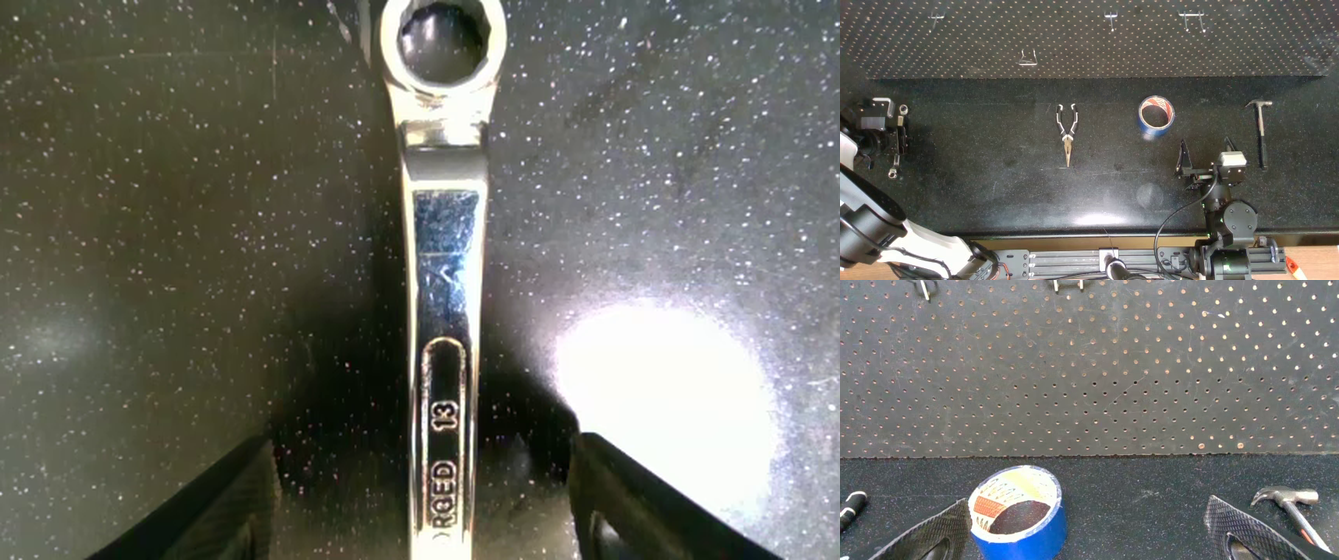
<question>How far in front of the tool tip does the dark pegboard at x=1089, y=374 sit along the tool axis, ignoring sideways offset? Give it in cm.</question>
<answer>About 23.7 cm.</answer>
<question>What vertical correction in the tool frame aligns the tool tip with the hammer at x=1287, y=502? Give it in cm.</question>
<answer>Go 12.2 cm down.</answer>
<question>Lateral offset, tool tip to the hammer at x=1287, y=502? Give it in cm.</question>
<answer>I'd say 20.3 cm to the right.</answer>
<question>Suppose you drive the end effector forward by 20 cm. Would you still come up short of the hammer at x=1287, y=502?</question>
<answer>No</answer>
